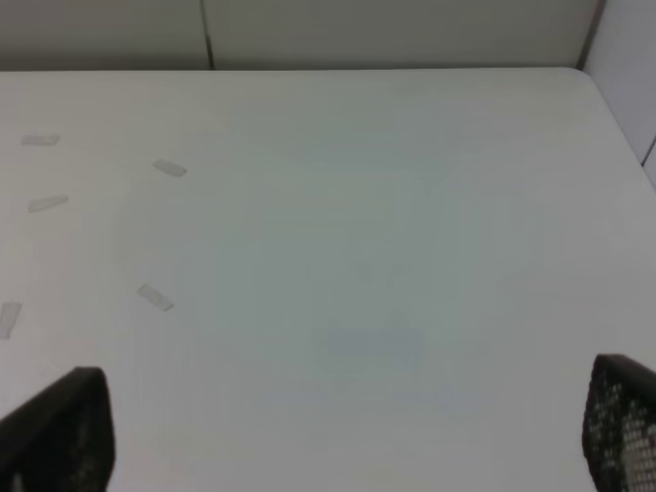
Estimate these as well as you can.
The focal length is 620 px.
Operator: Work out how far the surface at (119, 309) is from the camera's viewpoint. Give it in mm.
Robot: 466 millimetres
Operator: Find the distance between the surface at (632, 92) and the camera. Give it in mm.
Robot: 610 millimetres
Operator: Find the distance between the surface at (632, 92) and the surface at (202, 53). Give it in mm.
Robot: 443 millimetres
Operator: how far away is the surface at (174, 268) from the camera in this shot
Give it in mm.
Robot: 493 millimetres
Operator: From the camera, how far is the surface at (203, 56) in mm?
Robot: 689 millimetres
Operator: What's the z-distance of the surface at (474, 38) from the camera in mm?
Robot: 676 millimetres
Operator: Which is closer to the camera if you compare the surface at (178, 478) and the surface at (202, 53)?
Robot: The surface at (178, 478)
